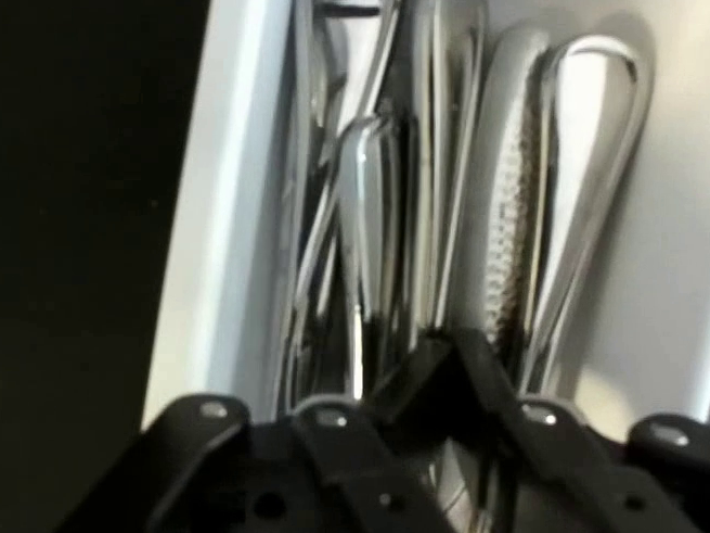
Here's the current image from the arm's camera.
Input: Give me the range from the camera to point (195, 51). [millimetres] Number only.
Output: 177
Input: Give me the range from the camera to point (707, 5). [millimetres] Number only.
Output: 143
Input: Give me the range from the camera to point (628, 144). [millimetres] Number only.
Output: 156
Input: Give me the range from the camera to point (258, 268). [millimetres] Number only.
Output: 159
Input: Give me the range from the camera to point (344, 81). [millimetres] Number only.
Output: 156
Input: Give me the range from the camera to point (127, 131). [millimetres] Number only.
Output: 176
